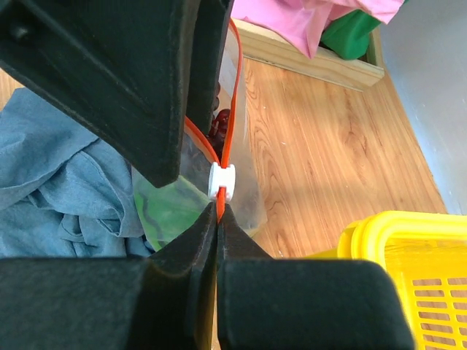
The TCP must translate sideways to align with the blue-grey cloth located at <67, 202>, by 5.1 inches to the left.
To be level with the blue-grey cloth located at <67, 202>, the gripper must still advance 2.0 inches.
